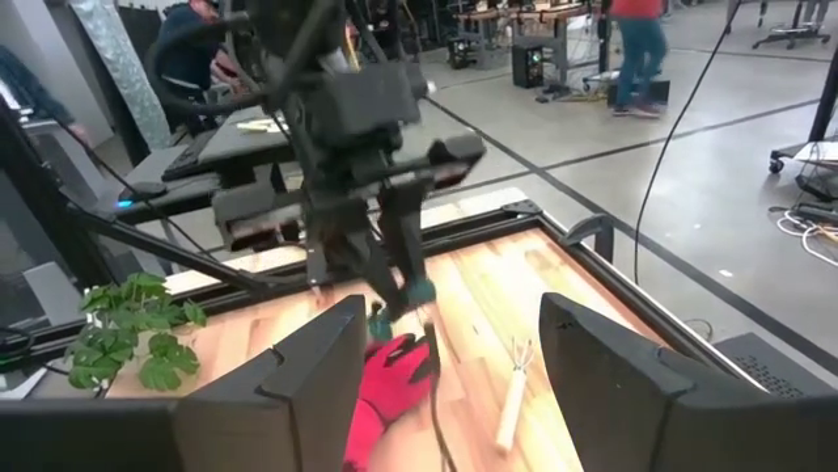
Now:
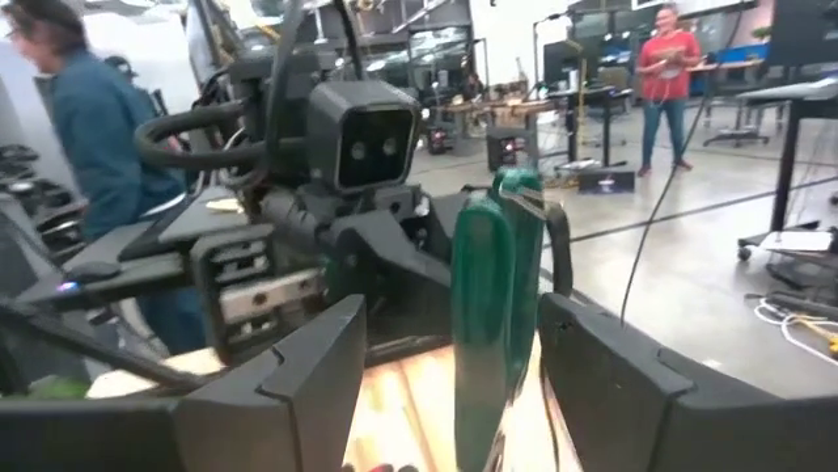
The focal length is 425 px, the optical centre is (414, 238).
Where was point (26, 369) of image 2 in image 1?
[121, 264]
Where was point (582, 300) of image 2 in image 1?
[601, 215]
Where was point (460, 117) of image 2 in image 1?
[484, 26]
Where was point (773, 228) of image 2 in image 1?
[811, 139]
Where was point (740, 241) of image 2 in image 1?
[773, 153]
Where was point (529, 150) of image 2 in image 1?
[557, 60]
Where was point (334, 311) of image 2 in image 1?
on the gripper
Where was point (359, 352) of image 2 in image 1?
on the gripper
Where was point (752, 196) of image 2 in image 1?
[797, 103]
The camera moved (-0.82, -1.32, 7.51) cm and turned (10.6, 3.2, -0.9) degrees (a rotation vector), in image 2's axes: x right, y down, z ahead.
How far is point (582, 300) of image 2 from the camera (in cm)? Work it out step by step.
Match in image 1: (601, 215)
Lens distortion: small
Without the rotation = (601, 215) rotated by (-10.6, -3.2, 0.9) degrees = (574, 296)
Parallax in x = 574 − 582 = -8 px, too small to triangulate
Depth ≈ 240.4 cm
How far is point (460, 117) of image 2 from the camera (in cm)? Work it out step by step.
Match in image 1: (484, 26)
Lens distortion: small
Without the rotation = (484, 26) rotated by (-10.6, -3.2, 0.9) degrees = (458, 119)
Parallax in x = 458 − 460 = -2 px, too small to triangulate
Depth ≈ 620.4 cm
